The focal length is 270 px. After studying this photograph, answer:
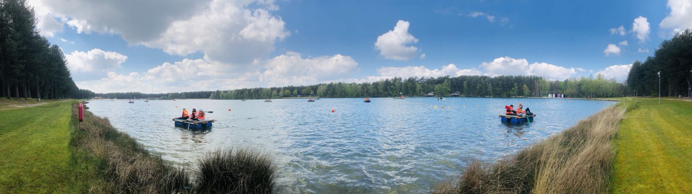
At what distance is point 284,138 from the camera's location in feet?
58.5

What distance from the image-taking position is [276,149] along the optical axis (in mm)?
14000

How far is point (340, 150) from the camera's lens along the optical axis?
44.2 ft

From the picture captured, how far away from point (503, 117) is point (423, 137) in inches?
509

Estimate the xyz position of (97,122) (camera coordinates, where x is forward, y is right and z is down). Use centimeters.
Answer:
(1930, -1750, 177)

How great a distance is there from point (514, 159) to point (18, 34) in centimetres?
5206

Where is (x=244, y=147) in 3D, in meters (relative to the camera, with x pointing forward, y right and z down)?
(14.35, -5.33, 2.67)

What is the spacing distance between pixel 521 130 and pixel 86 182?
2401cm

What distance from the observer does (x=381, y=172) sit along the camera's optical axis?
970 centimetres

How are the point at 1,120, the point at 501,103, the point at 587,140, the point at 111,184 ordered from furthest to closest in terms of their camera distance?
the point at 501,103 → the point at 1,120 → the point at 587,140 → the point at 111,184

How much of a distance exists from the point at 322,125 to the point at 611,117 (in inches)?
785

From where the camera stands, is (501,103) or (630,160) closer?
(630,160)

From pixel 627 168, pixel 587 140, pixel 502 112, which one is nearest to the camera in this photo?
pixel 627 168

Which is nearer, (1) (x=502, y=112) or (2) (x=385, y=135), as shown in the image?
(2) (x=385, y=135)

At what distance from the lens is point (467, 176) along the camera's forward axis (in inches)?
263

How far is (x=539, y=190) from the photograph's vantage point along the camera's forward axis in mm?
5398

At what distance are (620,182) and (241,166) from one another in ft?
30.3

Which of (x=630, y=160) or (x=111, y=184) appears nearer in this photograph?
(x=111, y=184)

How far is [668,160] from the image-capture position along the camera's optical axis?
293 inches

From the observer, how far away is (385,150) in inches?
531

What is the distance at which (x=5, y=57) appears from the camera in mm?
34375

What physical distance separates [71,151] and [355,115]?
1190 inches

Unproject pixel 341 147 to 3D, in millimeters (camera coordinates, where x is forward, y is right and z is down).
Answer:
(14359, -233, 2648)
